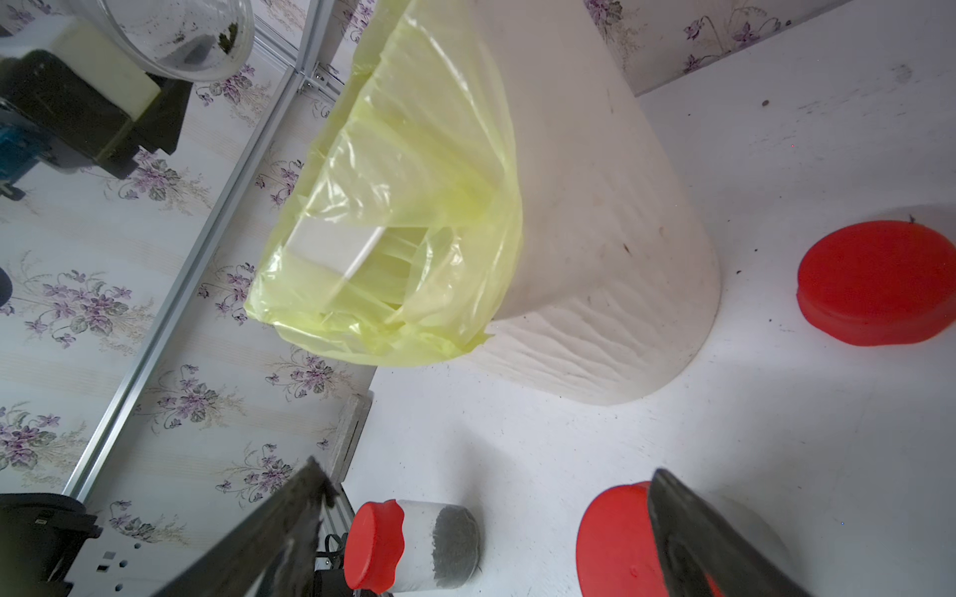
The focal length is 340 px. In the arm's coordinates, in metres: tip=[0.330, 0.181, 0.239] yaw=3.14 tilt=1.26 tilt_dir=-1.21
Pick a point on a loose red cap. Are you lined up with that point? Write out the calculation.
Loose red cap: pixel (879, 281)
Spot straight below the gripper: (743, 532)
Error right in the picture ~ 0.122 m
Error up in the picture ~ 0.110 m
Picture right, in the arm's axes = (cos(yaw), sin(yaw)) = (cos(3.14), sin(3.14)) = (-1.000, 0.002)
Picture up, in the arm's axes = (-sin(yaw), cos(yaw)) = (-0.002, -1.000)
Move = error right * picture right + error up * picture up = 0.122 * (-1.000, 0.002) + 0.110 * (-0.002, -1.000) = (-0.122, -0.110) m
Goal = tip + move = (0.330, 0.181) + (-0.122, -0.110) = (0.208, 0.071) m
Length of the move = sqrt((-0.122)**2 + (-0.110)**2) = 0.164 m
Lined up (within 0.02 m)? 0.164 >= 0.02, so no
